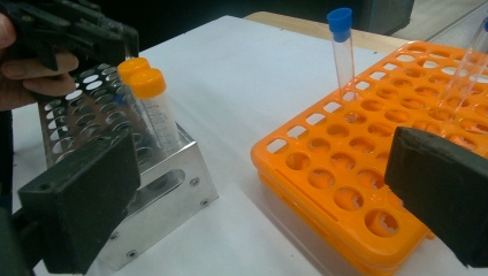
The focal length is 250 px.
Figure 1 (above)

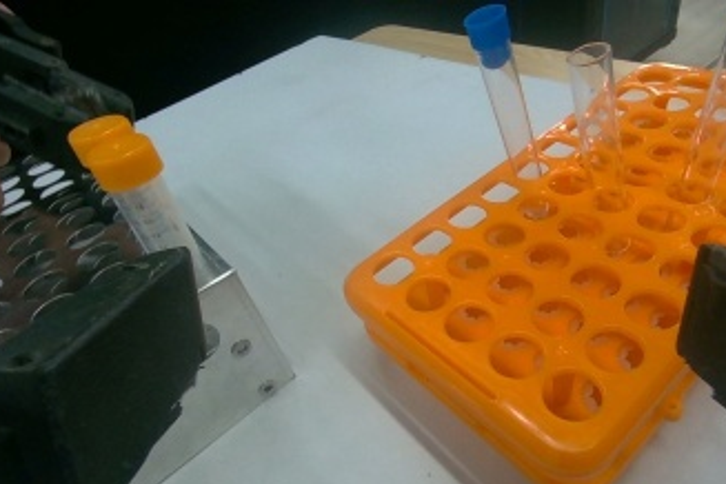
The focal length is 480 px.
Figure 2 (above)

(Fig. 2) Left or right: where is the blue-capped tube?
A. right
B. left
A.
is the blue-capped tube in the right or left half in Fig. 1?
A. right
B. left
A.
